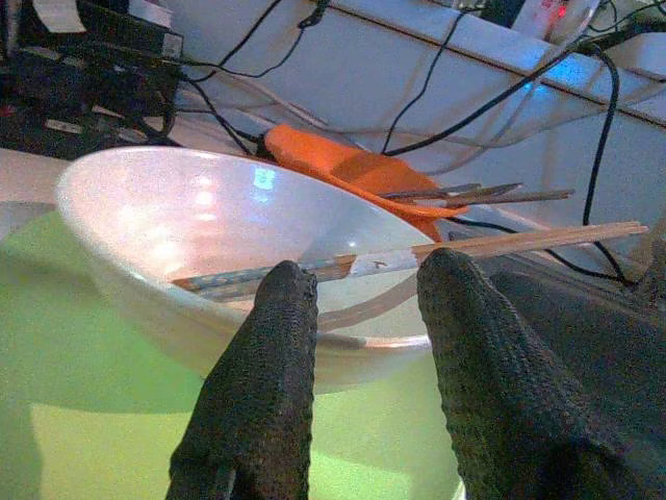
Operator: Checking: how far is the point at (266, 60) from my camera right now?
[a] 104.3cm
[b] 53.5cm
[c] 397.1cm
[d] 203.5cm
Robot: [b] 53.5cm
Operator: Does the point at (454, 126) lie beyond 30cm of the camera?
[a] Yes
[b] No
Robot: [a] Yes
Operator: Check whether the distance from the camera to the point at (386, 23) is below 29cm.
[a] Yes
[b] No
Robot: [b] No
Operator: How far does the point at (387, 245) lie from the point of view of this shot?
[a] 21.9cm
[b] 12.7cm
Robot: [a] 21.9cm
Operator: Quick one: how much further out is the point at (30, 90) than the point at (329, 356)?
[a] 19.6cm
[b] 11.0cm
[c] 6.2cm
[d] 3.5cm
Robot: [a] 19.6cm
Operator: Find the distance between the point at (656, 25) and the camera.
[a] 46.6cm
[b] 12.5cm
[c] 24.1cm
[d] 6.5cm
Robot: [a] 46.6cm
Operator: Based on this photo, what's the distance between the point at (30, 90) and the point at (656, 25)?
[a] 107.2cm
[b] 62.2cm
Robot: [b] 62.2cm
